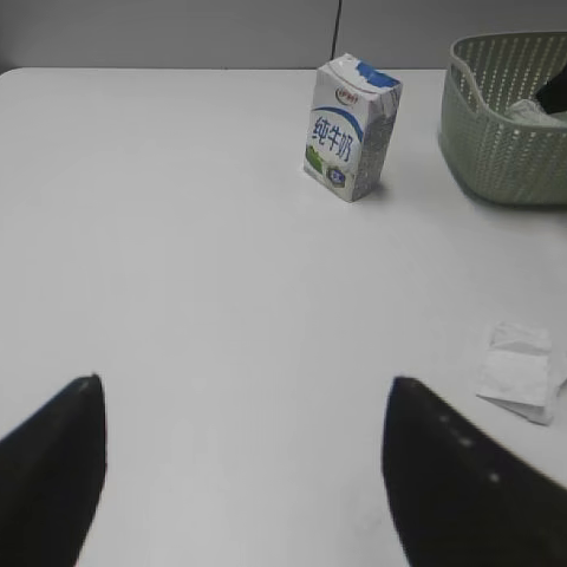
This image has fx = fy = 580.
Is it left or right that the basket located at (509, 162) needs to move in order to be horizontally centred in the image?
left

From the camera's perspective, does the blue-and-white carton located at (354, 105) sit right or left of the hand?
right

Can you tell me whether moving the gripper 6.3 in forward would bring its fingertips beyond the basket located at (509, 162)?
no

For the gripper to back away from the blue-and-white carton located at (354, 105), is the correct image-space direction up or down?
down

